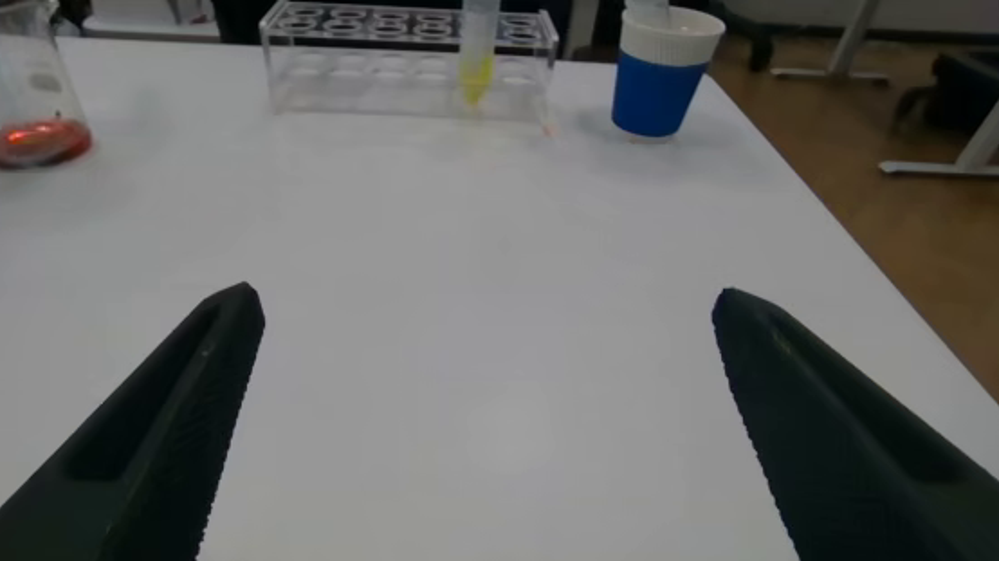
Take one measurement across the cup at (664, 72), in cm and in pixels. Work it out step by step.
True size: about 6.4 cm
Opposite edges: (618, 67), (701, 76)
Size in the image = sqrt((701 - 618)^2 + (76 - 67)^2) = 83 px
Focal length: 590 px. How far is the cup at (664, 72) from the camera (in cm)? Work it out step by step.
Depth = focal length * true size / size in the image = 590 * 6.4 / 83 = 45.5 cm
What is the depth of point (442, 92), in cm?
52.8
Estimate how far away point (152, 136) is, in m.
0.468
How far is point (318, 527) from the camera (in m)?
0.233
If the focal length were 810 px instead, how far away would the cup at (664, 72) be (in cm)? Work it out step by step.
Depth = focal length * true size / size in the image = 810 * 6.4 / 83 = 62.5 cm
